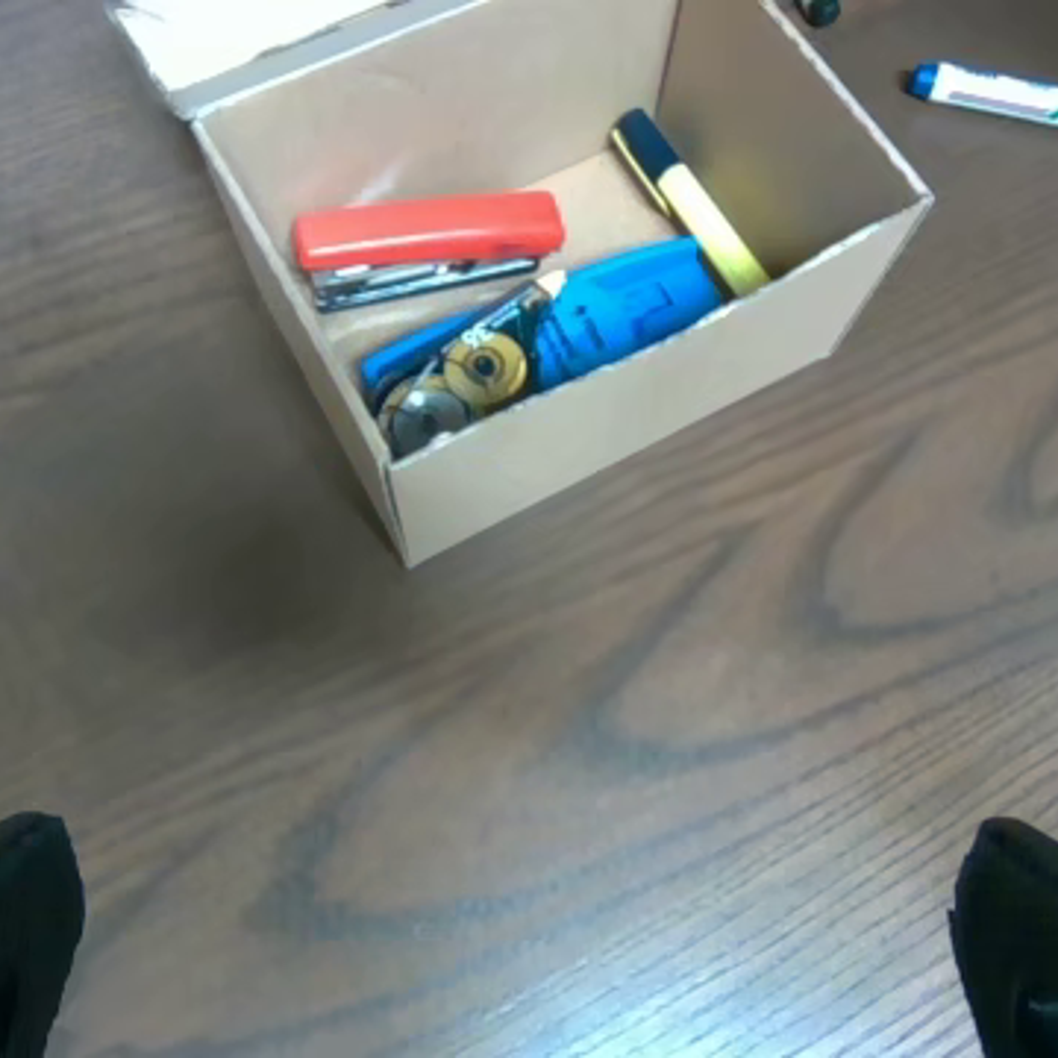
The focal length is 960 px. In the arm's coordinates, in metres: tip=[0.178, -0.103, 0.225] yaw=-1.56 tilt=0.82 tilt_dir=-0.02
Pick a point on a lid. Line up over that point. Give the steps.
Lid: pixel (218, 45)
Going straight down, the gripper lands at: (482, 882)
Error right in the picture ≈ -0.120 m
Error up in the picture ≈ 0.336 m
Picture right, in the arm's axes = (cos(yaw), sin(yaw)) = (cos(-1.56), sin(-1.56)) = (0.011, -1.000)
Picture up, in the arm's axes = (-sin(yaw), cos(yaw)) = (1.000, 0.011)
Move = error right × picture right + error up × picture up = -0.120 × (0.011, -1.000) + 0.336 × (1.000, 0.011) = (0.335, 0.124) m
Goal = tip + move = (0.178, -0.103) + (0.335, 0.124) = (0.513, 0.021) m
Length of the move = √(0.335² + 0.124²) = 0.357 m
Lined up already (within 0.02 m)? 0.357 ≥ 0.02, so no
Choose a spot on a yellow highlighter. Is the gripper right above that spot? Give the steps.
Yellow highlighter: pixel (674, 189)
Going straight down, the gripper lands at: (482, 882)
Error right in the picture ≈ 0.073 m
Error up in the picture ≈ 0.263 m
Picture right, in the arm's axes = (cos(yaw), sin(yaw)) = (cos(-1.56), sin(-1.56)) = (0.011, -1.000)
Picture up, in the arm's axes = (-sin(yaw), cos(yaw)) = (1.000, 0.011)
Move = error right × picture right + error up × picture up = 0.073 × (0.011, -1.000) + 0.263 × (1.000, 0.011) = (0.264, -0.070) m
Goal = tip + move = (0.178, -0.103) + (0.264, -0.070) = (0.442, -0.173) m
Length of the move = √(0.264² + (-0.070)²) = 0.273 m
Lined up (within 0.02 m)? 0.273 ≥ 0.02, so no
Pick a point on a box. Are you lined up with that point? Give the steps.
Box: pixel (357, 101)
Going straight down, the gripper lands at: (482, 882)
Error right in the picture ≈ -0.047 m
Error up in the picture ≈ 0.247 m
Picture right, in the arm's axes = (cos(yaw), sin(yaw)) = (cos(-1.56), sin(-1.56)) = (0.011, -1.000)
Picture up, in the arm's axes = (-sin(yaw), cos(yaw)) = (1.000, 0.011)
Move = error right × picture right + error up × picture up = -0.047 × (0.011, -1.000) + 0.247 × (1.000, 0.011) = (0.246, 0.050) m
Goal = tip + move = (0.178, -0.103) + (0.246, 0.050) = (0.424, -0.053) m
Length of the move = √(0.246² + 0.050²) = 0.251 m
Lined up (within 0.02 m)? 0.251 ≥ 0.02, so no
